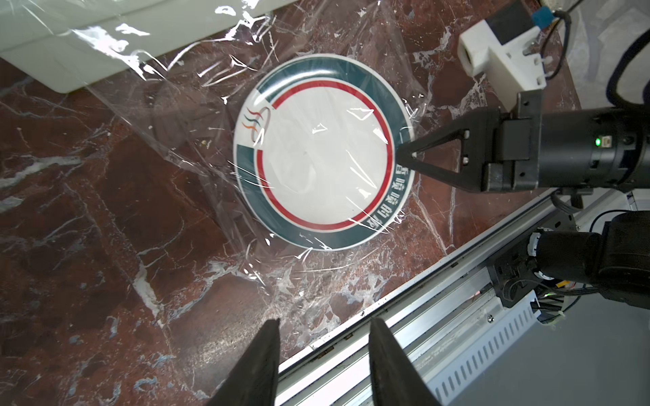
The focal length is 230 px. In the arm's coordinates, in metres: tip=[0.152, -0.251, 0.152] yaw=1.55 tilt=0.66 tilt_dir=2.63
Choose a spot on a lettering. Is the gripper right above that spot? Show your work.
Lettering: at (393, 196)
Spot straight below the gripper: (275, 270)
Gap right in the image ≈ 0.121 m
Gap up in the image ≈ 0.071 m
Image right, in the arm's axes = (cos(yaw), sin(yaw)) = (cos(1.55), sin(1.55)) = (0.021, 1.000)
Image up, in the arm's axes = (-sin(yaw), cos(yaw)) = (-1.000, 0.021)
Move = gap right * image right + gap up * image up = 0.121 * (0.021, 1.000) + 0.071 * (-1.000, 0.021) = (-0.068, 0.122) m
Goal = tip + move = (0.152, -0.251) + (-0.068, 0.122) = (0.084, -0.129) m
Distance to move = sqrt((-0.068)^2 + 0.122^2) = 0.140 m
Lined up (within 0.02 m)? 0.140 >= 0.02, so no
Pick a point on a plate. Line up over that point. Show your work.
Plate: at (321, 151)
Spot straight below the gripper: (275, 270)
Gap right in the image ≈ 0.044 m
Gap up in the image ≈ 0.115 m
Image right, in the arm's axes = (cos(yaw), sin(yaw)) = (cos(1.55), sin(1.55)) = (0.021, 1.000)
Image up, in the arm's axes = (-sin(yaw), cos(yaw)) = (-1.000, 0.021)
Move = gap right * image right + gap up * image up = 0.044 * (0.021, 1.000) + 0.115 * (-1.000, 0.021) = (-0.114, 0.046) m
Goal = tip + move = (0.152, -0.251) + (-0.114, 0.046) = (0.038, -0.205) m
Distance to move = sqrt((-0.114)^2 + 0.046^2) = 0.123 m
Lined up before moving (within 0.02 m)? 0.123 >= 0.02, so no
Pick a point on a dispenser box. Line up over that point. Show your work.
Dispenser box: at (70, 45)
Spot straight below the gripper: (275, 270)
Gap right in the image ≈ -0.172 m
Gap up in the image ≈ 0.182 m
Image right, in the arm's axes = (cos(yaw), sin(yaw)) = (cos(1.55), sin(1.55)) = (0.021, 1.000)
Image up, in the arm's axes = (-sin(yaw), cos(yaw)) = (-1.000, 0.021)
Move = gap right * image right + gap up * image up = -0.172 * (0.021, 1.000) + 0.182 * (-1.000, 0.021) = (-0.186, -0.168) m
Goal = tip + move = (0.152, -0.251) + (-0.186, -0.168) = (-0.034, -0.419) m
Distance to move = sqrt((-0.186)^2 + (-0.168)^2) = 0.251 m
Lined up before moving (within 0.02 m)? 0.251 >= 0.02, so no
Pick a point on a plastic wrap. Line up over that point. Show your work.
Plastic wrap: at (183, 116)
Spot straight below the gripper: (275, 270)
Gap right in the image ≈ -0.087 m
Gap up in the image ≈ 0.137 m
Image right, in the arm's axes = (cos(yaw), sin(yaw)) = (cos(1.55), sin(1.55)) = (0.021, 1.000)
Image up, in the arm's axes = (-sin(yaw), cos(yaw)) = (-1.000, 0.021)
Move = gap right * image right + gap up * image up = -0.087 * (0.021, 1.000) + 0.137 * (-1.000, 0.021) = (-0.139, -0.084) m
Goal = tip + move = (0.152, -0.251) + (-0.139, -0.084) = (0.013, -0.335) m
Distance to move = sqrt((-0.139)^2 + (-0.084)^2) = 0.162 m
Lined up before moving (within 0.02 m)? 0.162 >= 0.02, so no
